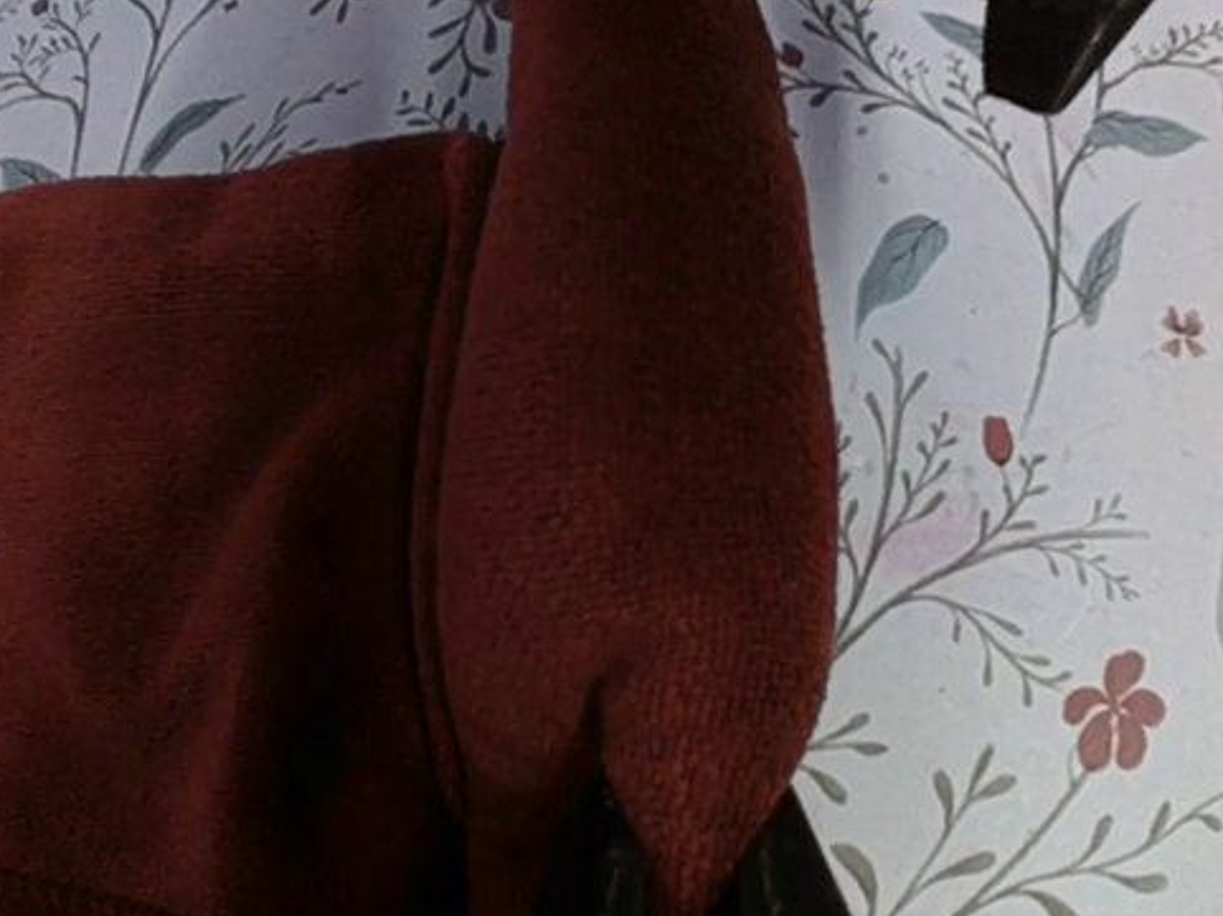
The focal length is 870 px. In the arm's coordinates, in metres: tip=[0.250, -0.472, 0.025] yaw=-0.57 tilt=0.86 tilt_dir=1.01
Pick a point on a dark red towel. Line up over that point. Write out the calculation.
Dark red towel: pixel (353, 498)
Spot straight below the gripper: (694, 791)
Gap right in the image ≈ -0.045 m
Gap up in the image ≈ 0.037 m
Image right, in the arm's axes = (cos(yaw), sin(yaw)) = (cos(-0.57), sin(-0.57)) = (0.842, -0.540)
Image up, in the arm's axes = (-sin(yaw), cos(yaw)) = (0.540, 0.842)
Move = gap right × image right + gap up × image up = -0.045 × (0.842, -0.540) + 0.037 × (0.540, 0.842) = (-0.018, 0.055) m
New position = tip + move = (0.250, -0.472) + (-0.018, 0.055) = (0.232, -0.417) m
Length of the move = √((-0.018)² + 0.055²) = 0.058 m
Already lined up (within 0.02 m)? 0.058 ≥ 0.02, so no
